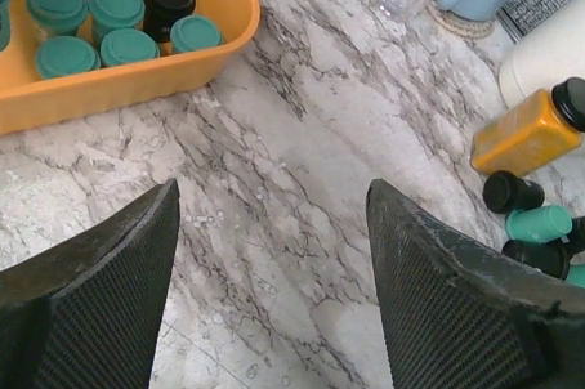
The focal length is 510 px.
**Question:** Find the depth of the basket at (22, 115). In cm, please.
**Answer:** approximately 28.1 centimetres

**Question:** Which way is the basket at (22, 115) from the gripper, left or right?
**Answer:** left

